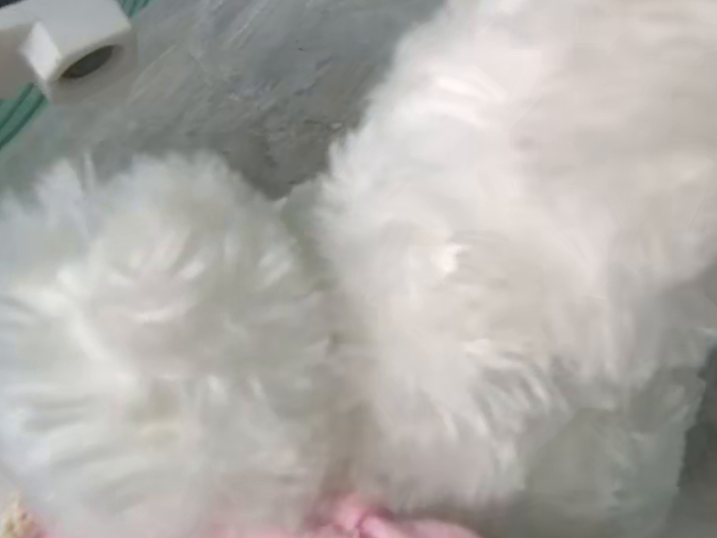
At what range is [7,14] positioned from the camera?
217 mm

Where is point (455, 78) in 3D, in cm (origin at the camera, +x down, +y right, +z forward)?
(-2.5, 1.4, 9.3)

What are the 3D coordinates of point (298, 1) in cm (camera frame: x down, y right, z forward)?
(-22.0, -4.7, 60.2)

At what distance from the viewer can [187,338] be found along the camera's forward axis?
9.7cm

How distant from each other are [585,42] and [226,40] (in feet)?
1.913

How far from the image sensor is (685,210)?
3.12 inches

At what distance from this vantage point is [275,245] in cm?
10.4

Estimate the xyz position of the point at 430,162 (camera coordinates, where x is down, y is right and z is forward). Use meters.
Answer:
(-0.014, 0.011, 0.095)

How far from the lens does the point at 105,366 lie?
0.320 feet

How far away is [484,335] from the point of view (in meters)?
0.089

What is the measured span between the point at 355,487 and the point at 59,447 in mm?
38

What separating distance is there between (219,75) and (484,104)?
528 mm

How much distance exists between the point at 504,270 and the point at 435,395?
1.8 cm

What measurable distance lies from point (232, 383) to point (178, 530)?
0.71 inches

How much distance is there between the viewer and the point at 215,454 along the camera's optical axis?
94 millimetres

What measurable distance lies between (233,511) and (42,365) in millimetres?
31

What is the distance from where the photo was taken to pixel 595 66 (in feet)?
0.262

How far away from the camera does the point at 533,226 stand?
3.44 inches
